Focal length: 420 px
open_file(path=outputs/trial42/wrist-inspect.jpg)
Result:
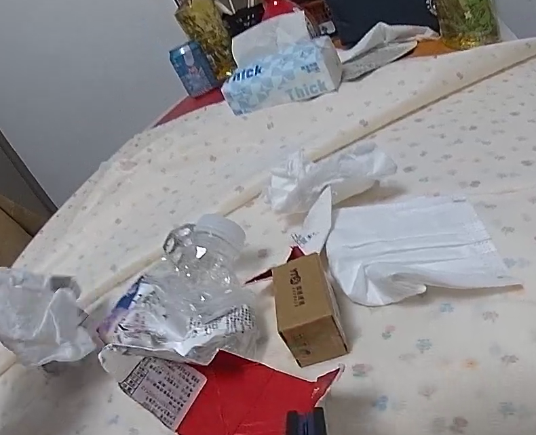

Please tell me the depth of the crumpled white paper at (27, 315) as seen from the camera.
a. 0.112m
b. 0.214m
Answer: b
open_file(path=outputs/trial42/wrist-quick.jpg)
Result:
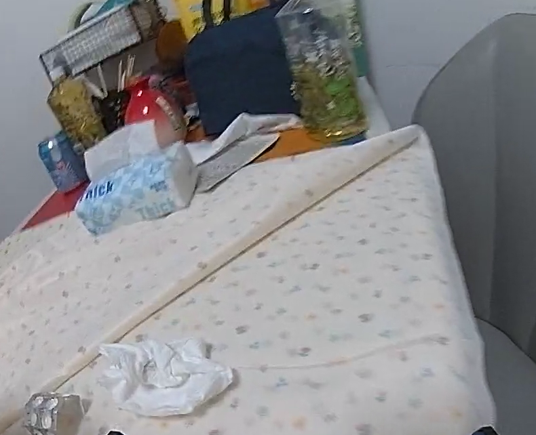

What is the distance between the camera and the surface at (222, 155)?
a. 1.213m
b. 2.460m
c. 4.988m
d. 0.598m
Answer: d
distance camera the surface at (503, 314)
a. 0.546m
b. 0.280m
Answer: a
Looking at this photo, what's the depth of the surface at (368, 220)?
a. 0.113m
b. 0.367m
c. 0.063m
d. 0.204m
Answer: b
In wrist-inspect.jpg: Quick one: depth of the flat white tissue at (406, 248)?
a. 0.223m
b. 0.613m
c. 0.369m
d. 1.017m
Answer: a
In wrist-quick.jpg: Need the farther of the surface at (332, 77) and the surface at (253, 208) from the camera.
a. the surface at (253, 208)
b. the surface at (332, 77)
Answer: b
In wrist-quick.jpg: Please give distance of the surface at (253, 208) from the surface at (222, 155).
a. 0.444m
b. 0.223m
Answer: b
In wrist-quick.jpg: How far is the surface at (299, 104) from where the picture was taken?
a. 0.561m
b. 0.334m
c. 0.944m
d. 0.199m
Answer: a
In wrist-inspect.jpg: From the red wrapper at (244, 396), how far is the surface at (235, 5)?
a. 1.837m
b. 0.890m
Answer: b
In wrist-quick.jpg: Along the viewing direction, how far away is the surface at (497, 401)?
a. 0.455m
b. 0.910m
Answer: a
